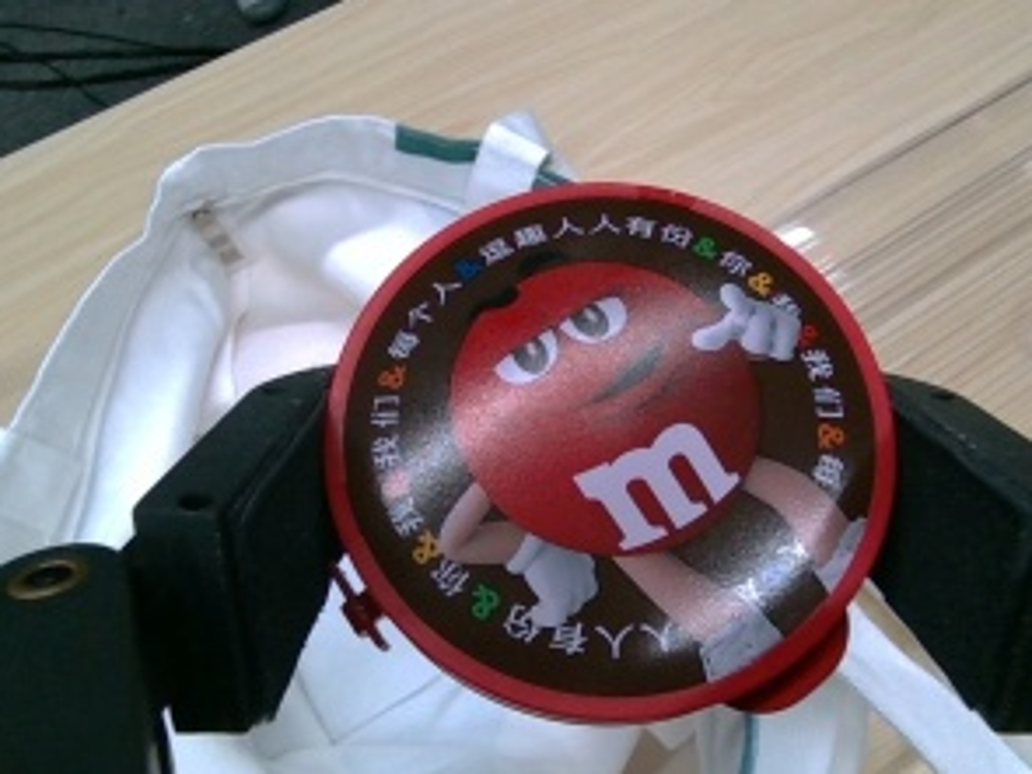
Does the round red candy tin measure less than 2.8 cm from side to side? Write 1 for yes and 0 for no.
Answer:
0
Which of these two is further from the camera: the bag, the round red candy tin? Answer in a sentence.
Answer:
The bag is further.
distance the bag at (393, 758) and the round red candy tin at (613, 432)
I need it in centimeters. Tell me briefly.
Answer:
22.2 cm
